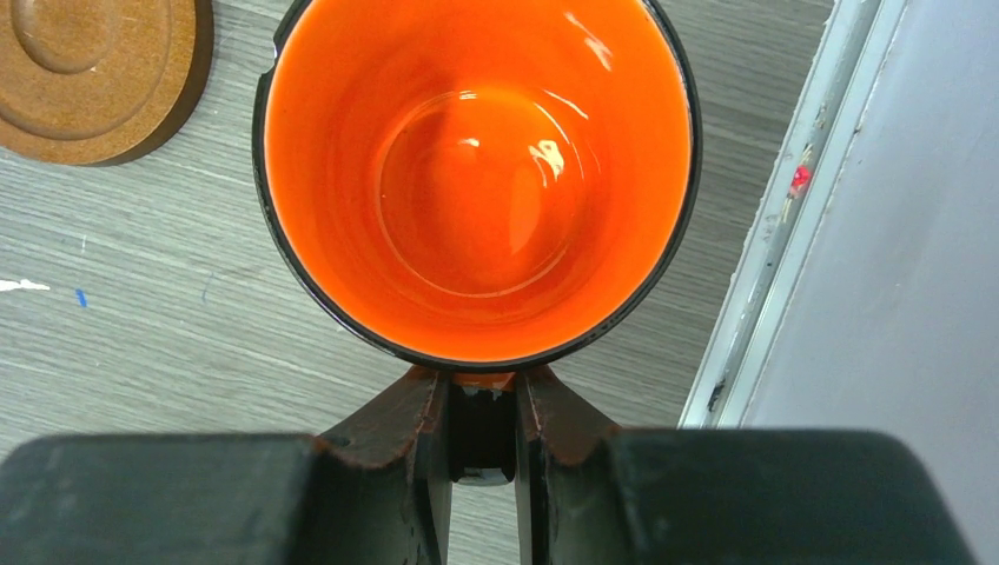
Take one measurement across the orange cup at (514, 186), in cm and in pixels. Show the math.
Actual size ~ 8.2 cm
Edge pixels: (258, 186), (695, 186)
Size in pixels = 695 - 258 = 437 px
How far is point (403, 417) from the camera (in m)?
0.09
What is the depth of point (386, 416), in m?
0.09
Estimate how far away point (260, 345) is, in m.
0.21
